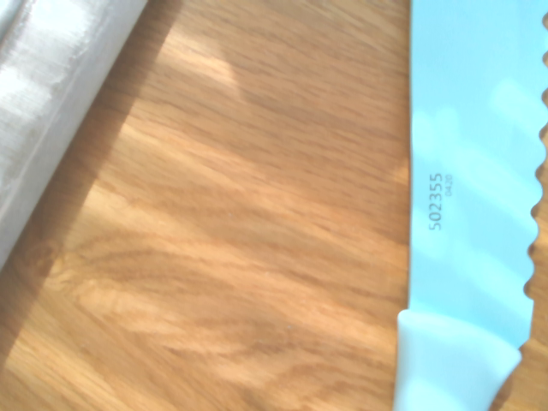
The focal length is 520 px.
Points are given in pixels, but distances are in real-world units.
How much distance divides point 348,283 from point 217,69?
0.222ft

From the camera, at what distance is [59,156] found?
0.432ft

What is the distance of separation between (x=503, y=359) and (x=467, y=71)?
0.073 m

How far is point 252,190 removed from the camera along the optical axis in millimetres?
140

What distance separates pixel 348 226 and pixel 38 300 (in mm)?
86

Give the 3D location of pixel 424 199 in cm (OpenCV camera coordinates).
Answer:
(3.9, 0.0, 13.6)

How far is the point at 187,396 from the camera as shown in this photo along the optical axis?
0.468 feet

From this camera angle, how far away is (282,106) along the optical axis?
0.139 m

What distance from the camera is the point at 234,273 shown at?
14.1 cm

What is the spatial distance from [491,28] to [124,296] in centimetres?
11.8

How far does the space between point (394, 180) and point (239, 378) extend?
2.69 inches

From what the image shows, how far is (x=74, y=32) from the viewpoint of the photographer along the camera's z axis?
127 millimetres

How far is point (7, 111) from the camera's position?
0.413 ft

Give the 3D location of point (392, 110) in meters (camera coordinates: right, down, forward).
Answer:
(0.031, -0.024, 0.139)

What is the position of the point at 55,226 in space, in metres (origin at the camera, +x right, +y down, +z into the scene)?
(-0.059, 0.007, 0.141)

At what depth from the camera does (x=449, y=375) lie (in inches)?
5.20

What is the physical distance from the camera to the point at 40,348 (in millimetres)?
142

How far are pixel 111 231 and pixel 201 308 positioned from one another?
32 mm
